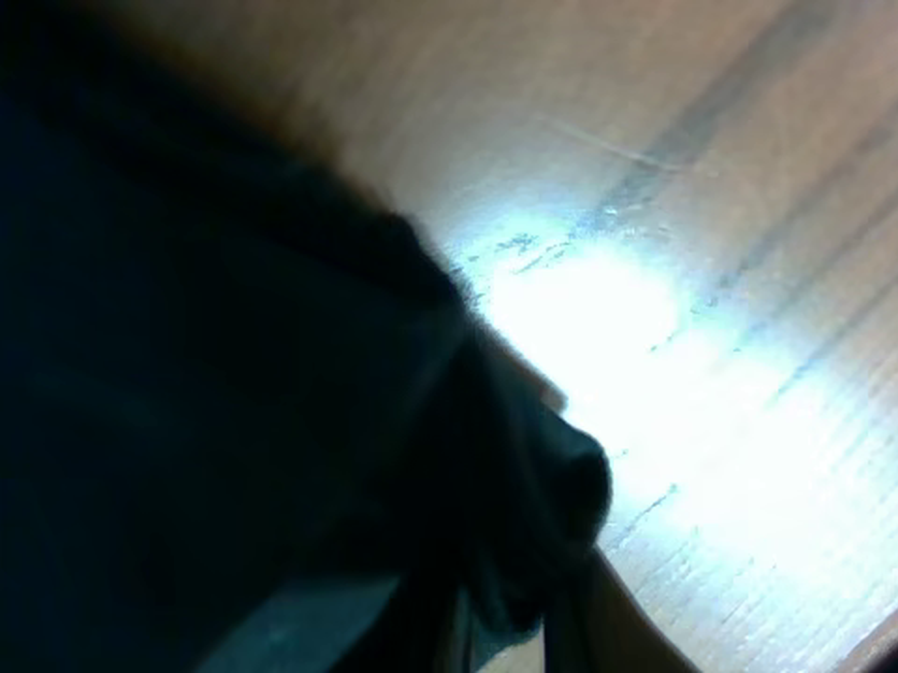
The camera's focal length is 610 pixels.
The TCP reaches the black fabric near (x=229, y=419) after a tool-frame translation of 0.034 m left, 0.030 m up and 0.008 m back.
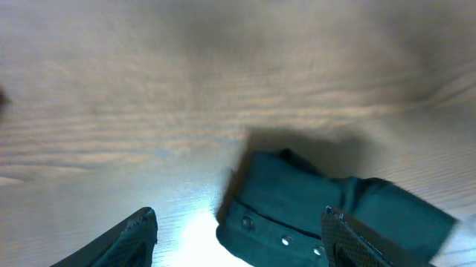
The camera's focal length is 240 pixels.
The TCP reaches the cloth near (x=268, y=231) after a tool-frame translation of 0.033 m right, 0.140 m down and 0.120 m forward.
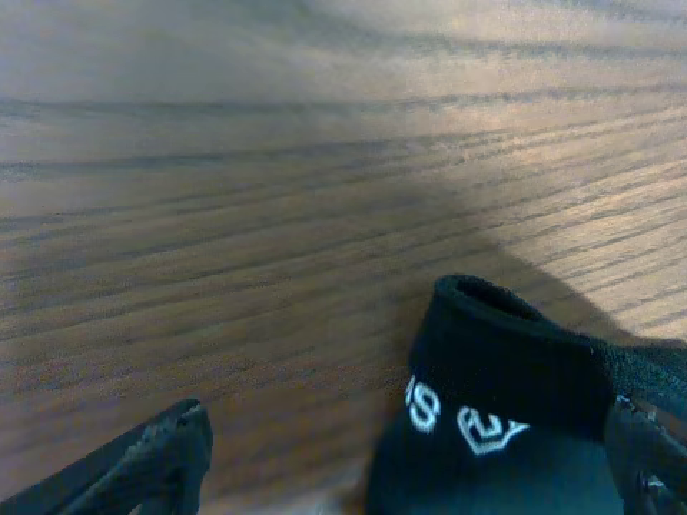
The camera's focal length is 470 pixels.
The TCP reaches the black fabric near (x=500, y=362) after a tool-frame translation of 0.022 m right, 0.004 m up and 0.015 m forward.
